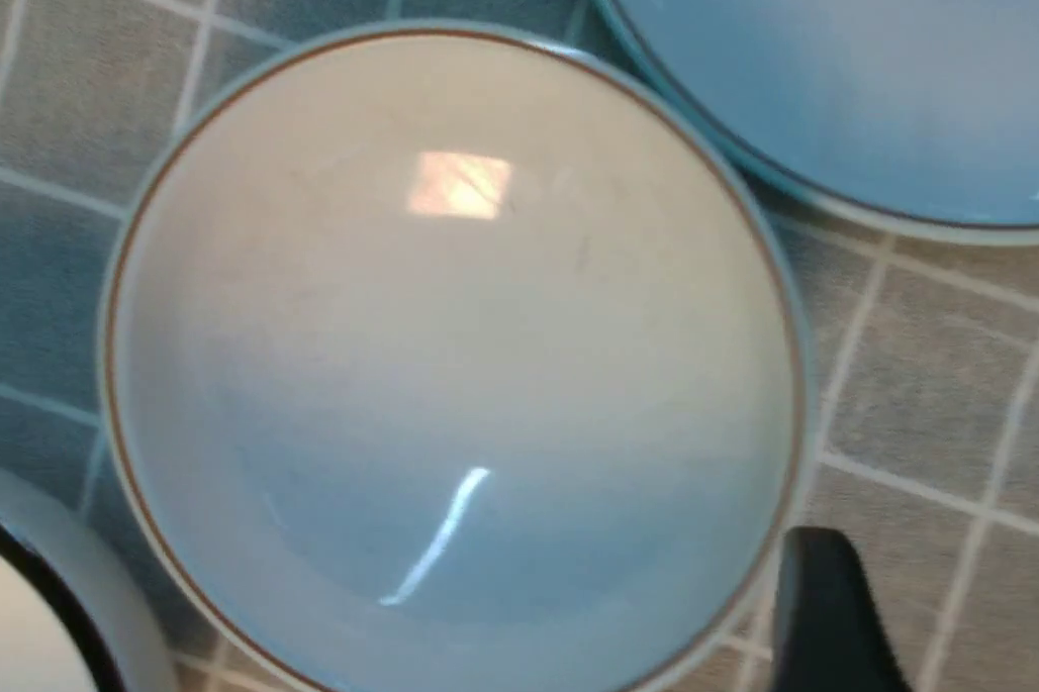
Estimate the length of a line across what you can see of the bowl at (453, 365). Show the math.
Real size: about 14.3 cm
Opposite edges: (103, 371), (806, 371)
Apparent size = 806 - 103 = 703 px
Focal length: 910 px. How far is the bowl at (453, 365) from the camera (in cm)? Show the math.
Depth = focal length * real size / apparent size = 910 * 14.3 / 703 = 18.5 cm
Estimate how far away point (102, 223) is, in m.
0.199
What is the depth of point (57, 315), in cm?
20.1
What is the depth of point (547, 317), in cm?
20.0
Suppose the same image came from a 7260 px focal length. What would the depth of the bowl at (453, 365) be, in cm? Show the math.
Depth = focal length * real size / apparent size = 7260 * 14.3 / 703 = 147.7 cm
